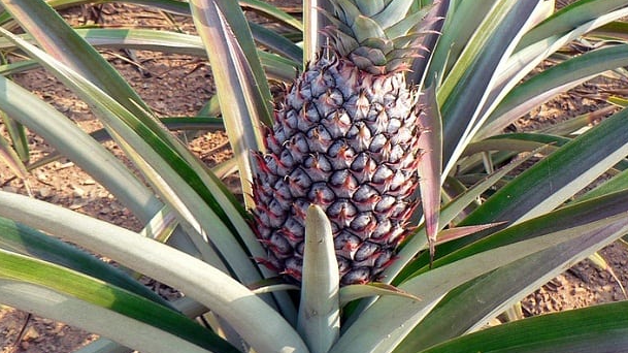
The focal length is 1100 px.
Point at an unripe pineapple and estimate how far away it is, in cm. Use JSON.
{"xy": [346, 130], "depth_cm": 85.3}
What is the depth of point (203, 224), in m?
0.90
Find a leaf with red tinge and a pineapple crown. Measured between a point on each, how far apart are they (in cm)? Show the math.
Leaf with red tinge: pixel (430, 162), depth ≈ 81.4 cm
Pineapple crown: pixel (376, 12), depth ≈ 84.6 cm
Offset across the image ≈ 12.1 cm
Depth offset = 84.6 − 81.4 = 3.2 cm
Total distance = √(offset across the image² + depth offset²) = √(12.1² + 3.2²) = 12.5 cm
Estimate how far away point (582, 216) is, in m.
0.75
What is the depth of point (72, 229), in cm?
72.3
